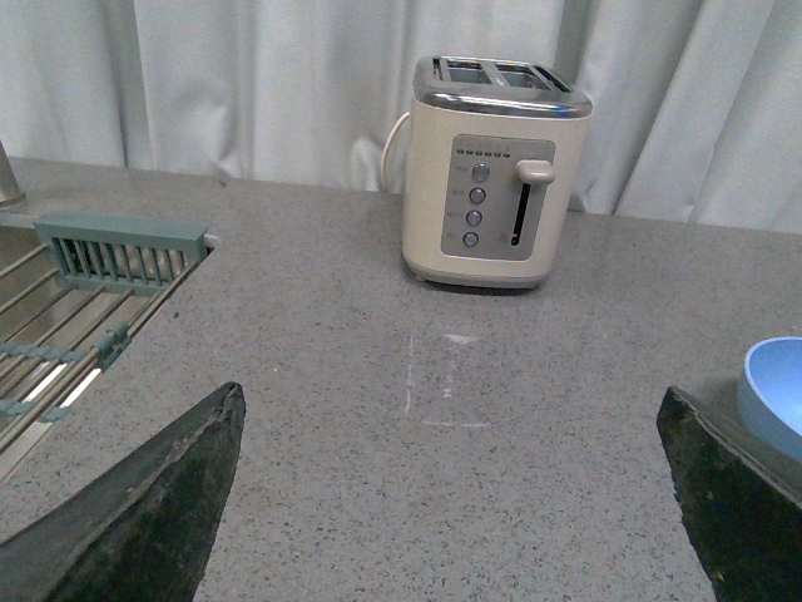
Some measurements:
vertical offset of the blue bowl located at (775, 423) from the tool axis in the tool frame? down: 14.6 cm
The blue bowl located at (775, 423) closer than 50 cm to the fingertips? yes
